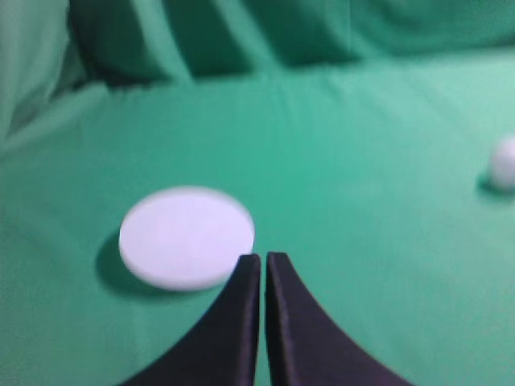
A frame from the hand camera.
Query: What's the depth to the round white plate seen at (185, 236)?
Result: 35.1 cm
Query: The gripper needs to line up with the round white plate; what side-to-side move does that take?
Result: 6.8 cm to the left
Query: Robot self-check: advance 50 cm in gripper direction; still short of the white dimpled ball seen at (503, 156)? Return a boolean.
Result: False
